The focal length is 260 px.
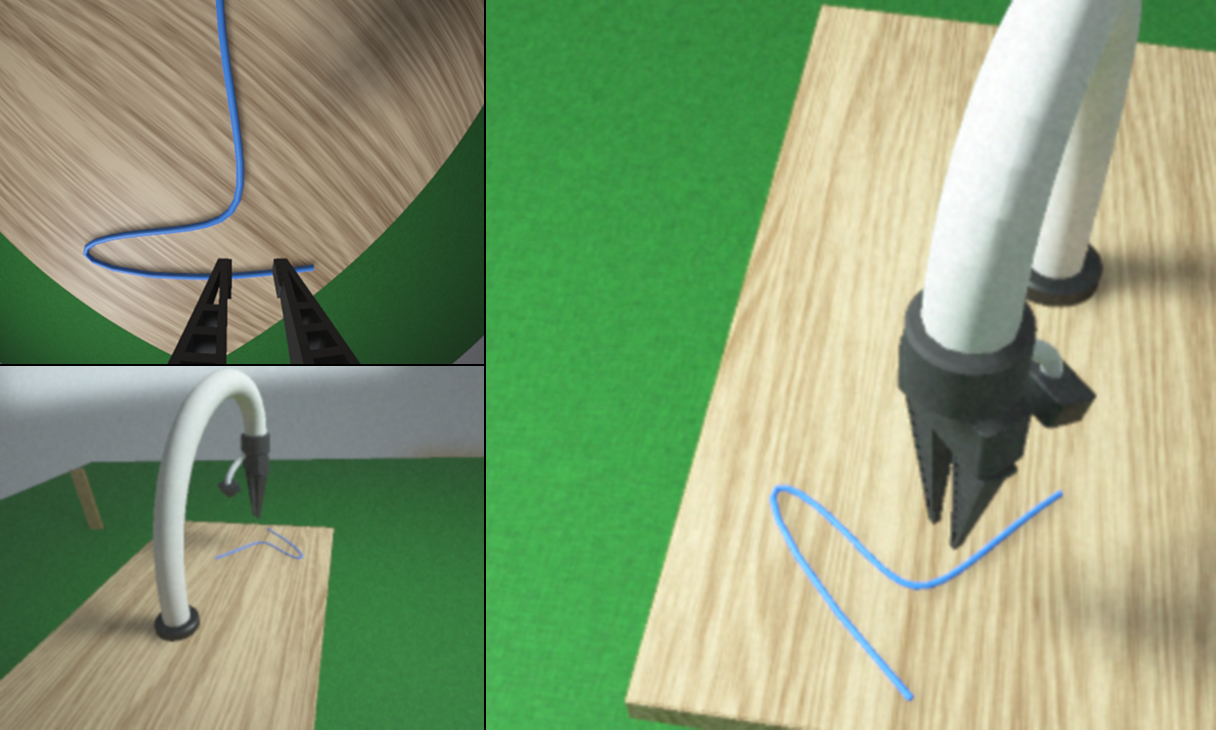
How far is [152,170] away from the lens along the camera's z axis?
0.571ft

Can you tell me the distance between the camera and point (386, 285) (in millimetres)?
1451

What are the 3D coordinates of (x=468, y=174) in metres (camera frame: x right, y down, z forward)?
(1.475, -0.067, 1.228)

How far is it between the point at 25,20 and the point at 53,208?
16.4cm

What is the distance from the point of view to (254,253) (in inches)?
7.85

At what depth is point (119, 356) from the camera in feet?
5.21

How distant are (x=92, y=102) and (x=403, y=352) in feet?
9.66

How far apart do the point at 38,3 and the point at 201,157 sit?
0.618 feet

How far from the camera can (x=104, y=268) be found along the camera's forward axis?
19.9cm

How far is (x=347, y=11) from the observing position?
0.473 feet

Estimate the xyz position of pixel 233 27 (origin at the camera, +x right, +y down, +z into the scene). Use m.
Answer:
(-0.004, -0.100, 0.147)

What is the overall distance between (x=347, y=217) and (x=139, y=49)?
0.20 metres

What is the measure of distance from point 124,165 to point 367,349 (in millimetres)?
2403

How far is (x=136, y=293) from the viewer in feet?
0.69

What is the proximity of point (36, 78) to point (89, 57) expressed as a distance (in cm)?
5.3

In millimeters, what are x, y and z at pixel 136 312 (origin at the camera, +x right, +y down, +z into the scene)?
(-104, 128, 217)

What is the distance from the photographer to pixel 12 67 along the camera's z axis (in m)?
0.14

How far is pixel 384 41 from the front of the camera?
0.15 m
